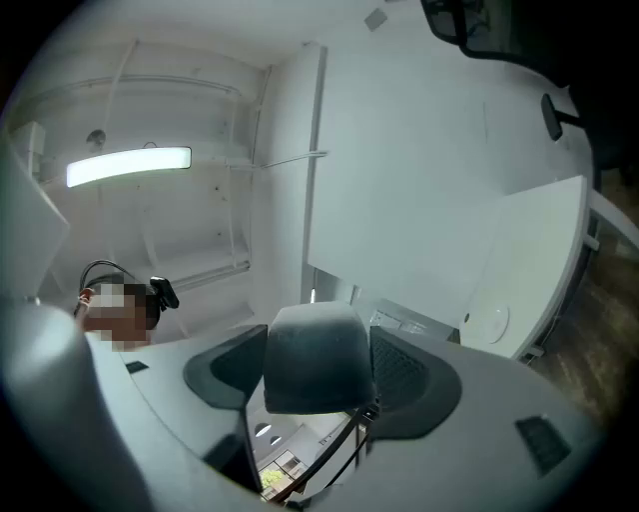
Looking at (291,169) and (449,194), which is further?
(291,169)

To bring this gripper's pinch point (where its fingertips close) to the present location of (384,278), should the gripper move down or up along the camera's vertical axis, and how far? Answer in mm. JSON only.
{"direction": "down", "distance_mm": 138}

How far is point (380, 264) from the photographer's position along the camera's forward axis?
109.7cm

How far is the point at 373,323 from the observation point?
390.0 centimetres

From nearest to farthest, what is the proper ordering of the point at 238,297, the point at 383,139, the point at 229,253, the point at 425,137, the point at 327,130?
the point at 425,137 → the point at 383,139 → the point at 327,130 → the point at 229,253 → the point at 238,297

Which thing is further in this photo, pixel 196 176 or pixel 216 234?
pixel 216 234

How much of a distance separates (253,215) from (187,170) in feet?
3.637

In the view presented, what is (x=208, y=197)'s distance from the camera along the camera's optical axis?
177.5 centimetres

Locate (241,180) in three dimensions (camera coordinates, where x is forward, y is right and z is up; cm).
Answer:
(192.7, -111.3, 106.5)

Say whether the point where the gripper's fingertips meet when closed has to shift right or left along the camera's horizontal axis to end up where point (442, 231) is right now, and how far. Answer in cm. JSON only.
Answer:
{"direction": "right", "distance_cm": 77.3}

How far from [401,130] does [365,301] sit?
12.569 feet

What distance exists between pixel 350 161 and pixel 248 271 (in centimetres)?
241.3

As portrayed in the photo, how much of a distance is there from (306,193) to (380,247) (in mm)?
822

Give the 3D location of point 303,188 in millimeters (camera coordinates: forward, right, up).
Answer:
(1352, -139, 617)

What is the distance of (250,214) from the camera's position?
7.023 ft

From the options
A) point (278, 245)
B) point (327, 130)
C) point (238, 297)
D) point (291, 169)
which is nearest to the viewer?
point (327, 130)

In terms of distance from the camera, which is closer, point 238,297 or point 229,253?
point 229,253

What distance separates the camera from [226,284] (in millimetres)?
2481

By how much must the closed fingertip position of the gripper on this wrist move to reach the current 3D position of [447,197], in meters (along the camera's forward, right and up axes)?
(0.588, 0.773, 0.385)

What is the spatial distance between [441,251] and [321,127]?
1.364 m

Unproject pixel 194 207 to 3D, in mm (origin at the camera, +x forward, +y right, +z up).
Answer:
(1688, -1705, 639)

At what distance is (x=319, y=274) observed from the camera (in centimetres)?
371.3

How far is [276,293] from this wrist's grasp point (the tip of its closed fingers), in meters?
2.271

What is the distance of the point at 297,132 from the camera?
122.1 centimetres

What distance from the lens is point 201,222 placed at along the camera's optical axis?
1841mm

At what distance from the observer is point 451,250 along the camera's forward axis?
2.456ft

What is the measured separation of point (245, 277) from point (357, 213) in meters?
2.459
